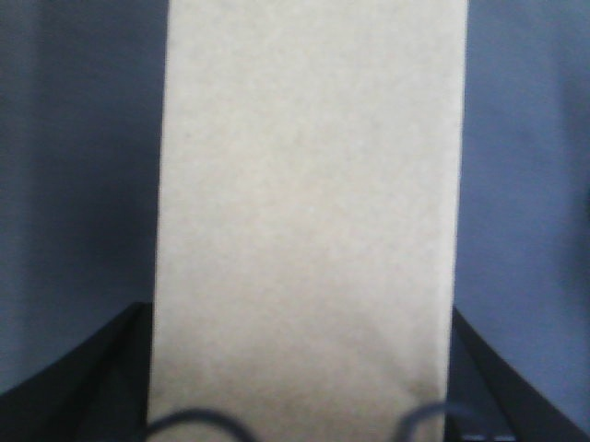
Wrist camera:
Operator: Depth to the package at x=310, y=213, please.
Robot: 8.0 cm.
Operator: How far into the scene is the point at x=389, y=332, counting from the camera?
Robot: Estimated at 7.8 cm.
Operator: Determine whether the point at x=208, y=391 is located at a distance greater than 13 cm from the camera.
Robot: No.
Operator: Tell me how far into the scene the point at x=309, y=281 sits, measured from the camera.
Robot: It's 7.9 cm away.
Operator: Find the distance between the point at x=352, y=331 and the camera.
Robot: 7.8 cm from the camera.
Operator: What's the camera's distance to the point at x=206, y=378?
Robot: Depth: 7.8 cm.
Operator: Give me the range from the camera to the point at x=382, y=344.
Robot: Roughly 7.8 cm.
